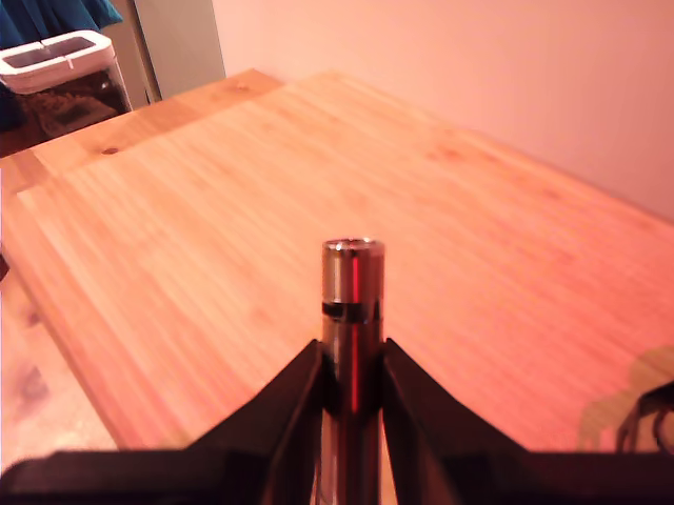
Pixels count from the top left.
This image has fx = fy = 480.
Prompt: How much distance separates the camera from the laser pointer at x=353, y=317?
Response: 4.9 in

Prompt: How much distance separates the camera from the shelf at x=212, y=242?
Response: 10.4 in

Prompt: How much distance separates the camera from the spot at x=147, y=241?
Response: 10.4 in

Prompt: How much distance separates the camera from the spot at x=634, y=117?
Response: 14.4 in

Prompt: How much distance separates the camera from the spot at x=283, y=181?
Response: 12.0 in

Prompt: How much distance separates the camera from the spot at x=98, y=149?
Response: 23.3 in

